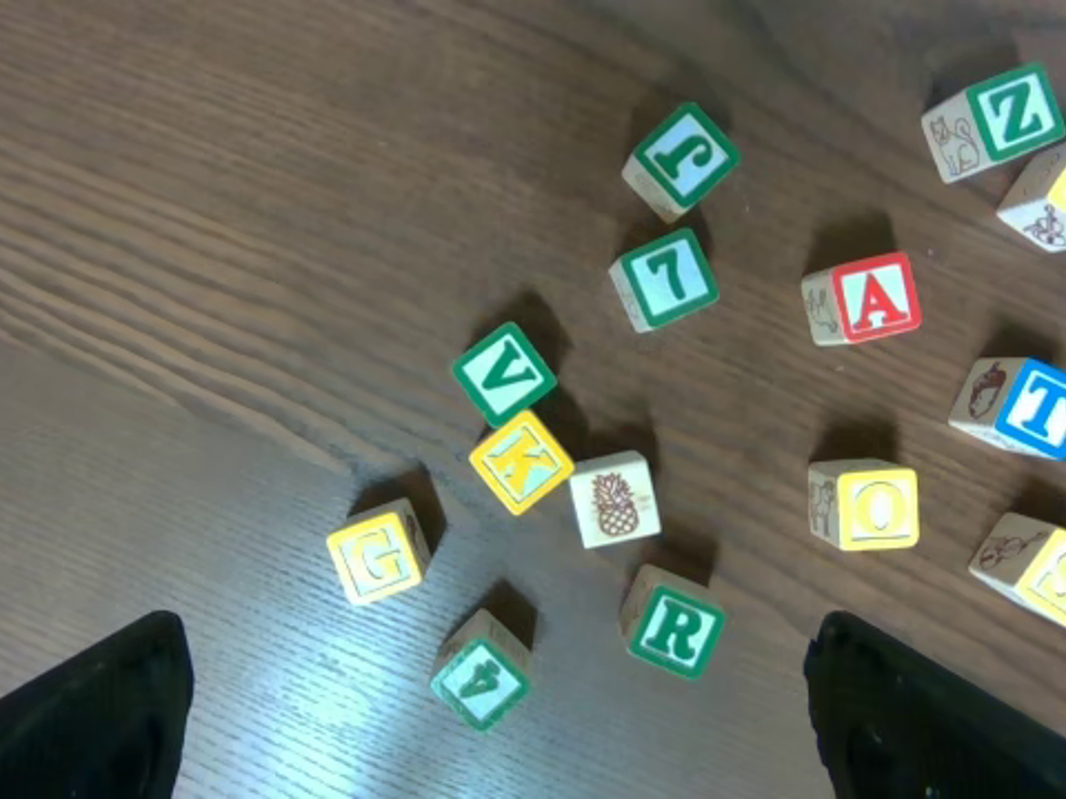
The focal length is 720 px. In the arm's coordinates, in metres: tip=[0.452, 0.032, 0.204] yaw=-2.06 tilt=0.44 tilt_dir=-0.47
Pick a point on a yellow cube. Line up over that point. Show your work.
Yellow cube: pixel (520, 462)
Going straight down, the gripper lands at: (494, 481)
Gap right in the picture ≈ 0.011 m
Gap up in the picture ≈ 0.008 m
Picture right, in the arm's axes = (cos(yaw), sin(yaw)) = (cos(-2.06), sin(-2.06)) = (-0.470, -0.883)
Picture up, in the arm's axes = (-sin(yaw), cos(yaw)) = (0.883, -0.470)
Move = gap right · picture right + gap up · picture up = 0.011 · (-0.470, -0.883) + 0.008 · (0.883, -0.470) = (0.002, -0.013) m
New position = tip + move = (0.452, 0.032) + (0.002, -0.013) = (0.454, 0.019) m
Distance to move = √(0.002² + (-0.013)²) = 0.013 m
Lined up already (within 0.02 m)? 0.013 < 0.02, so yes
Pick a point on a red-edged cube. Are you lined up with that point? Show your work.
Red-edged cube: pixel (860, 296)
Going straight down, the gripper lands at: (494, 481)
Gap right in the picture ≈ 0.137 m
Gap up in the picture ≈ 0.072 m
Picture right, in the arm's axes = (cos(yaw), sin(yaw)) = (cos(-2.06), sin(-2.06)) = (-0.470, -0.883)
Picture up, in the arm's axes = (-sin(yaw), cos(yaw)) = (0.883, -0.470)
Move = gap right · picture right + gap up · picture up = 0.137 · (-0.470, -0.883) + 0.072 · (0.883, -0.470) = (-0.001, -0.155) m
New position = tip + move = (0.452, 0.032) + (-0.001, -0.155) = (0.451, -0.123) m
Distance to move = √((-0.001)² + (-0.155)²) = 0.155 m
Lined up (within 0.02 m)? 0.155 ≥ 0.02, so no
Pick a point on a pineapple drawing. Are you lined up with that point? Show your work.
Pineapple drawing: pixel (618, 520)
Going straight down, the gripper lands at: (494, 481)
Gap right in the picture ≈ 0.047 m
Gap up in the picture ≈ -0.014 m
Picture right, in the arm's axes = (cos(yaw), sin(yaw)) = (cos(-2.06), sin(-2.06)) = (-0.470, -0.883)
Picture up, in the arm's axes = (-sin(yaw), cos(yaw)) = (0.883, -0.470)
Move = gap right · picture right + gap up · picture up = 0.047 · (-0.470, -0.883) + (-0.014) · (0.883, -0.470) = (-0.034, -0.035) m
New position = tip + move = (0.452, 0.032) + (-0.034, -0.035) = (0.418, -0.003) m
Distance to move = √((-0.034)² + (-0.035)²) = 0.049 m
Lined up (within 0.02 m)? 0.049 ≥ 0.02, so no
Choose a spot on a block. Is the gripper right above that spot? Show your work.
Block: pixel (1033, 562)
Going straight down, the gripper lands at: (494, 481)
Gap right in the picture ≈ 0.206 m
Gap up in the picture ≈ -0.029 m
Picture right, in the arm's axes = (cos(yaw), sin(yaw)) = (cos(-2.06), sin(-2.06)) = (-0.470, -0.883)
Picture up, in the arm's axes = (-sin(yaw), cos(yaw)) = (0.883, -0.470)
Move = gap right · picture right + gap up · picture up = 0.206 · (-0.470, -0.883) + (-0.029) · (0.883, -0.470) = (-0.122, -0.168) m
New position = tip + move = (0.452, 0.032) + (-0.122, -0.168) = (0.330, -0.136) m
Distance to move = √((-0.122)² + (-0.168)²) = 0.208 m
Lined up (within 0.02 m)? 0.208 ≥ 0.02, so no
